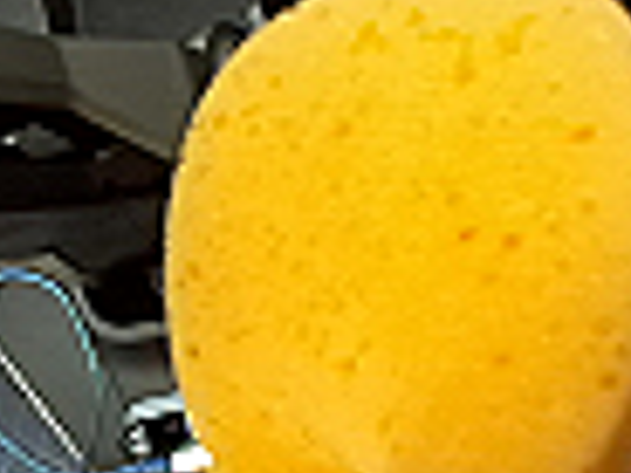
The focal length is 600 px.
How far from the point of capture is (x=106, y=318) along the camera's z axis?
0.456m

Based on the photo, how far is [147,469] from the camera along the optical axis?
18.12 inches

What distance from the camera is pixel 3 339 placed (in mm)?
523

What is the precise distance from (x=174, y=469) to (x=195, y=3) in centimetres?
36.3

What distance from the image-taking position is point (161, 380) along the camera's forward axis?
461mm

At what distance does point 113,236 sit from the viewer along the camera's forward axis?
39.5 centimetres

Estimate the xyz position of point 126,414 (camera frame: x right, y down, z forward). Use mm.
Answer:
(-149, 142, 477)

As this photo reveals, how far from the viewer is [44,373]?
0.507 meters

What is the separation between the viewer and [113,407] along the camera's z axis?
0.485 metres

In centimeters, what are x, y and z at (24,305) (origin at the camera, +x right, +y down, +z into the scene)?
(-24.4, 5.8, 51.1)

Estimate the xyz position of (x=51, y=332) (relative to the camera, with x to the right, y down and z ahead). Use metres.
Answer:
(-0.218, 0.080, 0.502)

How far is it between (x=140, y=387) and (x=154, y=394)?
0.043 ft

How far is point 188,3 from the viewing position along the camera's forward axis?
19.35 inches

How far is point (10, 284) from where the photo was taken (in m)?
0.516
